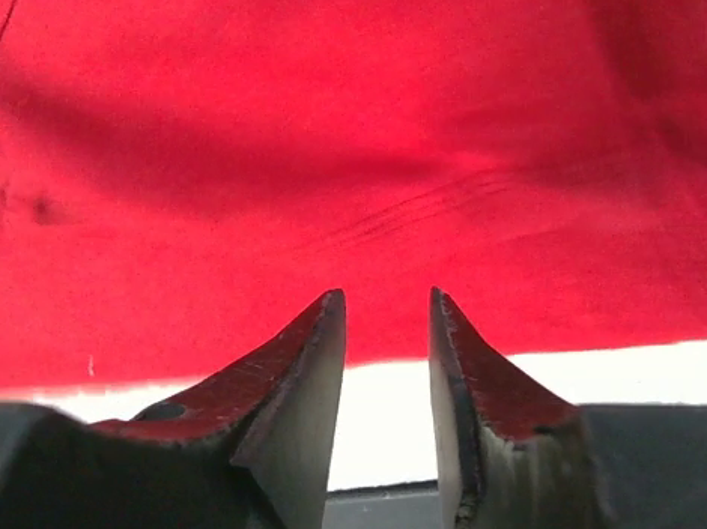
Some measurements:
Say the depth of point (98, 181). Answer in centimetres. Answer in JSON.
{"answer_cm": 22.6}

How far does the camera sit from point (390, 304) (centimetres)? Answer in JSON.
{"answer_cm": 22.6}

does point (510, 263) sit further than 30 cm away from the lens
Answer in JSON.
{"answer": false}

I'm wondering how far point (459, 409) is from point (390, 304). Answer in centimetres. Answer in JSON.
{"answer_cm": 14.8}

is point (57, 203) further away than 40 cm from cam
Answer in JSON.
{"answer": false}

